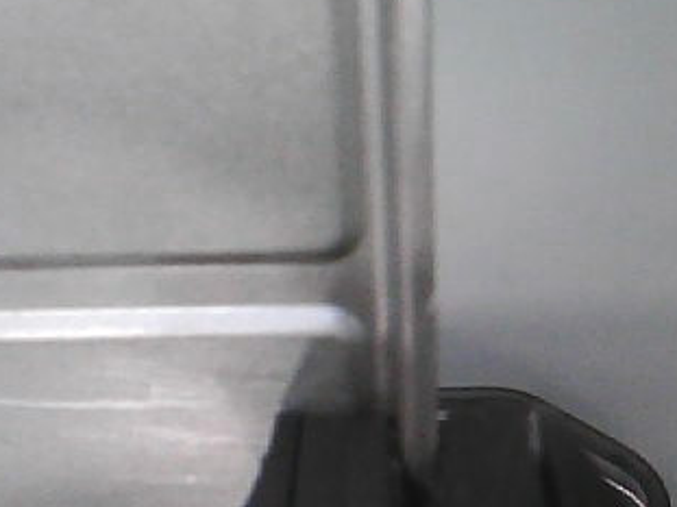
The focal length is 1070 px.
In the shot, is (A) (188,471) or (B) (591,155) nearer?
(A) (188,471)

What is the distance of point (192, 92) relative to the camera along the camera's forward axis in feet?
0.37

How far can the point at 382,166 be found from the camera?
11.2 centimetres

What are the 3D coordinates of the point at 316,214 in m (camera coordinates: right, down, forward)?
(-0.002, -0.004, 0.116)

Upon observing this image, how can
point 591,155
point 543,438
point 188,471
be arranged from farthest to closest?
point 591,155 > point 188,471 > point 543,438

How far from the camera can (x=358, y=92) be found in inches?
4.33

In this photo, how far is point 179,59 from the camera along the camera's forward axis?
0.364 feet

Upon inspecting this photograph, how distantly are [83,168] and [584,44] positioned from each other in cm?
90.6

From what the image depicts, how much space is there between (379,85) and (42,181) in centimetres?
3.8

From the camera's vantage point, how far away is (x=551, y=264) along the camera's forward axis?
0.98 m

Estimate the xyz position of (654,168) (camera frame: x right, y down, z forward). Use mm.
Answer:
(288, -78, 968)

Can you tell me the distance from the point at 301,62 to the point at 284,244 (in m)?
0.02

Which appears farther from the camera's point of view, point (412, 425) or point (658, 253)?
point (658, 253)

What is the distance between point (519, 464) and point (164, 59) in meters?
0.05

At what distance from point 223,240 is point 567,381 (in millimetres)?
899

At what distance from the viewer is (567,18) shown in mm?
968

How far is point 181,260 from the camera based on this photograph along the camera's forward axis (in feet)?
0.39

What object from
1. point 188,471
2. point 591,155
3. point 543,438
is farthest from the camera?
point 591,155

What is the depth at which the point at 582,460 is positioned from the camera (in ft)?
0.33

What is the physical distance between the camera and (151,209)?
0.12 m

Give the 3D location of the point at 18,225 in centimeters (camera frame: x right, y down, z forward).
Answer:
(-3.5, -0.3, 12.1)

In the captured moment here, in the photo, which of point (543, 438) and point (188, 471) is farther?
point (188, 471)

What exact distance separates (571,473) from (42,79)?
0.07m
